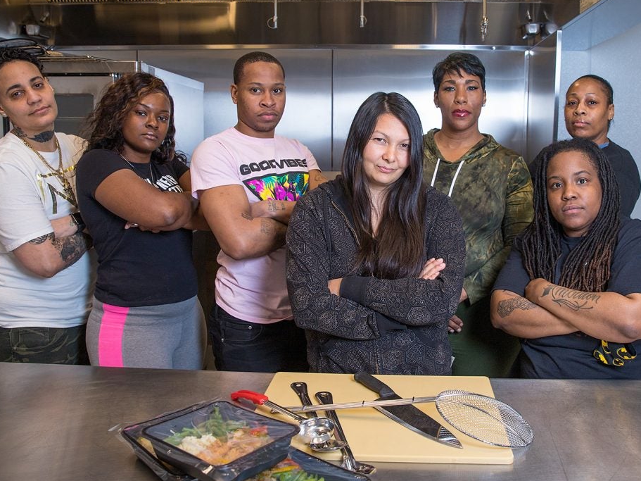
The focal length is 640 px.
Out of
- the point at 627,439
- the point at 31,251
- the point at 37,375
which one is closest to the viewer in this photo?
the point at 627,439

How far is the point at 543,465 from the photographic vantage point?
3.60 ft

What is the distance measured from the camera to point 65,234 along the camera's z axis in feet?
6.79

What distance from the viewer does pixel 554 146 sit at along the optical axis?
1.90m

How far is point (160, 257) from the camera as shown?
2.02 meters

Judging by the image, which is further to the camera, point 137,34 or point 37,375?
point 137,34

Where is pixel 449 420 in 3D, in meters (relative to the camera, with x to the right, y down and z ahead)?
(0.24, 0.33, 1.20)

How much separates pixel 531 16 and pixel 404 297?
2.75 meters

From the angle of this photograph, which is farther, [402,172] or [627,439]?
[402,172]

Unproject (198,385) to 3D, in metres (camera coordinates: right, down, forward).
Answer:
(-0.27, 0.32, 1.44)

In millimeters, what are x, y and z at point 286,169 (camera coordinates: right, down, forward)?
(-113, -234, 2118)

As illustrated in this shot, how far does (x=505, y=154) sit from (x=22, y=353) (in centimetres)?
172

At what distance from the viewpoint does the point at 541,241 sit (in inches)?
72.8

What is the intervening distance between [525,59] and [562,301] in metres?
2.54

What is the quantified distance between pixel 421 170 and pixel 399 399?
672 millimetres

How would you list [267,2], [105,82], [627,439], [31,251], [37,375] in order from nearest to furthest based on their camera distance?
[627,439] < [37,375] < [31,251] < [105,82] < [267,2]

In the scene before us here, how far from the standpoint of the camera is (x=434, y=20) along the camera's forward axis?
3750 mm

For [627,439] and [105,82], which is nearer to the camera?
[627,439]

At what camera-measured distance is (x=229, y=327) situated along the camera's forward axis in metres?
2.06

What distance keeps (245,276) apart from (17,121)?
890 millimetres

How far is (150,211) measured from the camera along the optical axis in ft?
6.30

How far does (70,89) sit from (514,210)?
1.85 metres

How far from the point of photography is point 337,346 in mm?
1626
